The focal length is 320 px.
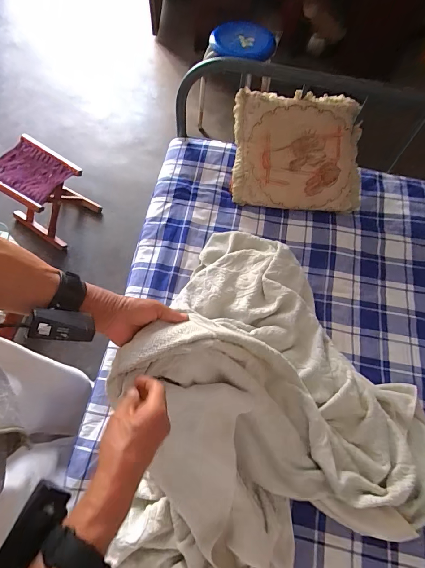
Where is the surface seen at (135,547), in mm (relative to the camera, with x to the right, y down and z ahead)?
(-142, 480, 599)

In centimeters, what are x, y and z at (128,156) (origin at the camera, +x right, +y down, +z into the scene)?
(-43.8, -66.7, 164.6)

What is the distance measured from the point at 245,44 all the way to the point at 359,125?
2.855 ft

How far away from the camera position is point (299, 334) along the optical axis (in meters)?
0.785

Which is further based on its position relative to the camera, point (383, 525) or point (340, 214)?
point (340, 214)

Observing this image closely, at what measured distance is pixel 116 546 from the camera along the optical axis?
0.602 m

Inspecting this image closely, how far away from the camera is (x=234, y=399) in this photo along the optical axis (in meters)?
0.534

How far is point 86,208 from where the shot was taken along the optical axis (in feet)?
5.008

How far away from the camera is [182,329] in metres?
0.468

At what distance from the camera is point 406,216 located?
0.995m

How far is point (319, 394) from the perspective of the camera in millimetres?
722

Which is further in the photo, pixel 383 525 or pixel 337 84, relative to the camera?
pixel 337 84

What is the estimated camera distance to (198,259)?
2.953 ft

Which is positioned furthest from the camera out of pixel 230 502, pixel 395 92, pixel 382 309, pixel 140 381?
pixel 395 92

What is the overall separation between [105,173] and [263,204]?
0.988 meters

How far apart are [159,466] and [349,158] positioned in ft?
3.068

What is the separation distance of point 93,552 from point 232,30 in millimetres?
1777

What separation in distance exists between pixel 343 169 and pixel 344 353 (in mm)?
530

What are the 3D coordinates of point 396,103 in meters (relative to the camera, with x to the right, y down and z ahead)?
(0.575, -0.563, 0.995)

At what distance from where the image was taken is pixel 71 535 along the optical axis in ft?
0.934

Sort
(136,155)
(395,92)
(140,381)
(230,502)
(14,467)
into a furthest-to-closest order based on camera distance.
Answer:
(136,155) → (395,92) → (230,502) → (14,467) → (140,381)

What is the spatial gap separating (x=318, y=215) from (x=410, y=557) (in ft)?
2.681

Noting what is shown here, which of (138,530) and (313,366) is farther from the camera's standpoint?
(313,366)
